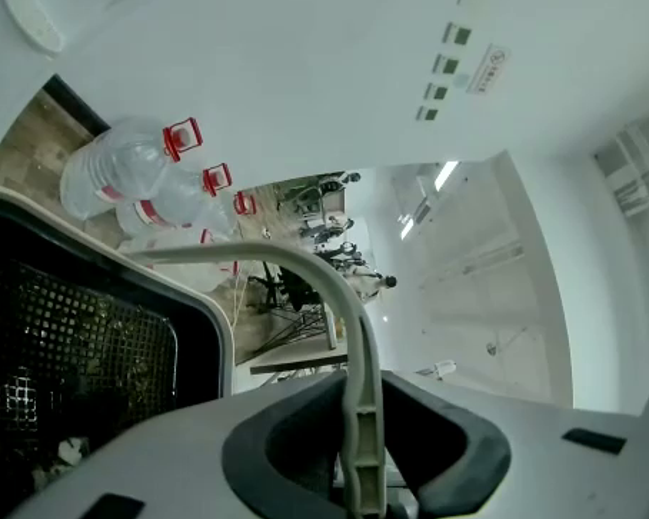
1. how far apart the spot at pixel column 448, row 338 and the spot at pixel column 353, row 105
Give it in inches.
roughly 196.6 inches
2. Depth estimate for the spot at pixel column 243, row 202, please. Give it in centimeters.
The camera is 105.6 centimeters from the spot at pixel column 243, row 202.
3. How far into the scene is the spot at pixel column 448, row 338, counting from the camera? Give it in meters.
I'd say 4.219 meters.
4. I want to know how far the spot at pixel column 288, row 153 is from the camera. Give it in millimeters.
The depth is 1062 millimeters.
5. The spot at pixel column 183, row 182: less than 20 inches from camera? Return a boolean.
false
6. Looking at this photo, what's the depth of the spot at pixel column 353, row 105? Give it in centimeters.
Estimated at 81.0 centimeters.
